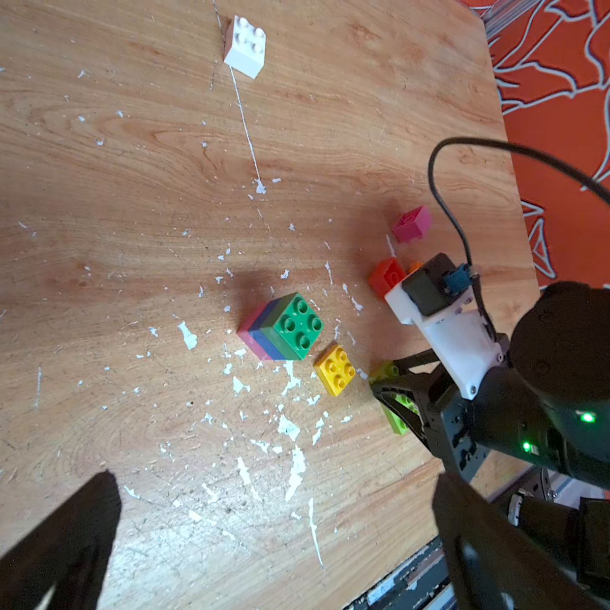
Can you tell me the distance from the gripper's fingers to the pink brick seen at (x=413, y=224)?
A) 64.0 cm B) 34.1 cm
B
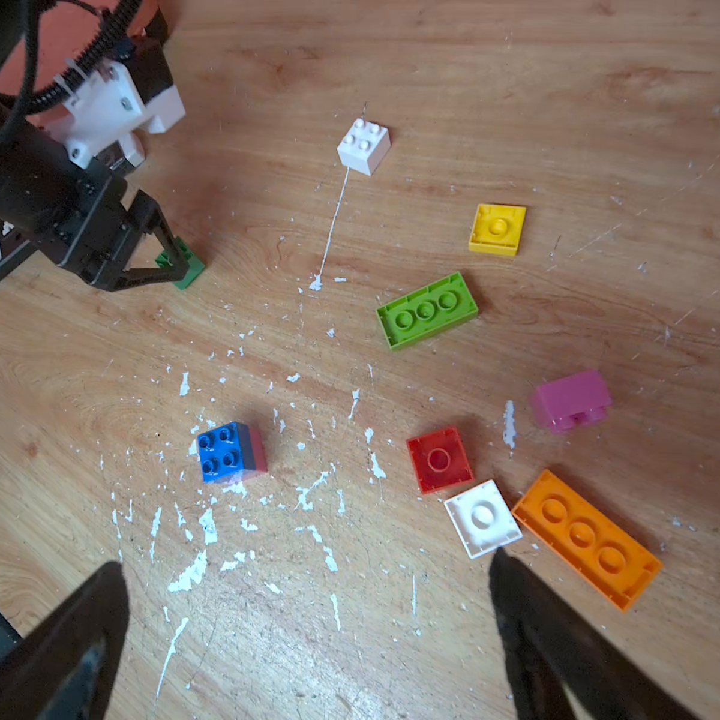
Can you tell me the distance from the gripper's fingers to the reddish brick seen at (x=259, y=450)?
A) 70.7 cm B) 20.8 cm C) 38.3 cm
B
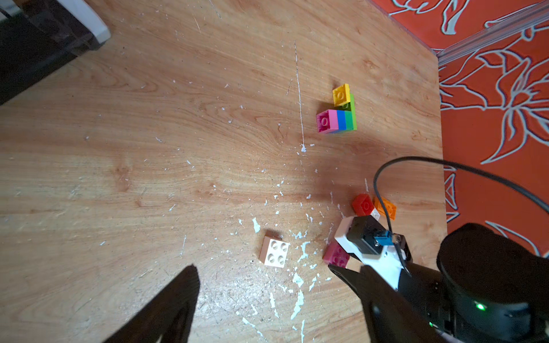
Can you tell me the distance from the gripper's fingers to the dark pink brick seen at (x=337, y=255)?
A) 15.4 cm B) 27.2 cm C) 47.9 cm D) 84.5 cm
B
